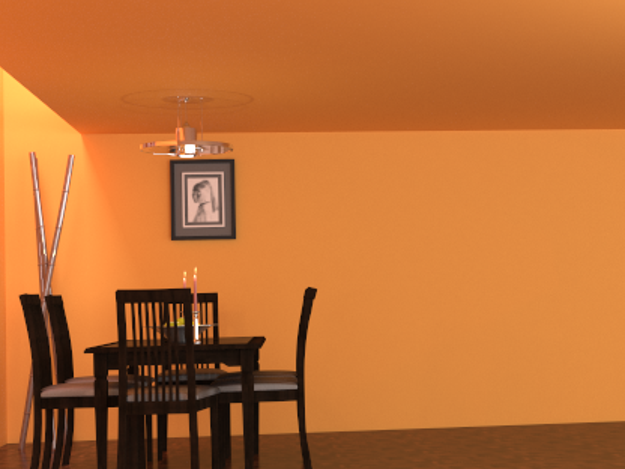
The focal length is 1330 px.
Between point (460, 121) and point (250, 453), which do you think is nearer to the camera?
point (250, 453)

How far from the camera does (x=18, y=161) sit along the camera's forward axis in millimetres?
7650

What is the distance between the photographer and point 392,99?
6.51 meters

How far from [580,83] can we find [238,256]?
2.43 m

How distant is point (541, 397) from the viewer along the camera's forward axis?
301 inches

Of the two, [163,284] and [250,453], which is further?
[163,284]

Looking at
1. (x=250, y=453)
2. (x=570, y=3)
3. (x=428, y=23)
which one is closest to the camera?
(x=570, y=3)

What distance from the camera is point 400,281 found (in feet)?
25.1

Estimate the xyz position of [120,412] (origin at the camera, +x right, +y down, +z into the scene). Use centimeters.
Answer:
(-72, 67, 513)

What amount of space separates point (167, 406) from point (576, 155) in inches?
138

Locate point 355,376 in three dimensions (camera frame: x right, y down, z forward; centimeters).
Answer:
(25, 81, 762)

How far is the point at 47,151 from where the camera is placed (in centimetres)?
766

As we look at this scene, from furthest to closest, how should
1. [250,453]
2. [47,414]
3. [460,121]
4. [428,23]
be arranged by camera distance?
[460,121] > [47,414] > [250,453] > [428,23]

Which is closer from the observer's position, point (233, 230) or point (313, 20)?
point (313, 20)

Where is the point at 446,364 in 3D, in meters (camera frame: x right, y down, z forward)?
(0.77, 0.75, 7.64)

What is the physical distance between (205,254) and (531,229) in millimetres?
1881

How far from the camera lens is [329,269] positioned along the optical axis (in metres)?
7.65

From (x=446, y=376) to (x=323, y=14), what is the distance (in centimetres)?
352

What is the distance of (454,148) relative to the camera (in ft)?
25.3

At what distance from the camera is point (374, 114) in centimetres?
702

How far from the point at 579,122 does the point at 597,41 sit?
2379 millimetres

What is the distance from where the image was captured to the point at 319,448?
6.73m

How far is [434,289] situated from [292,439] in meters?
1.21
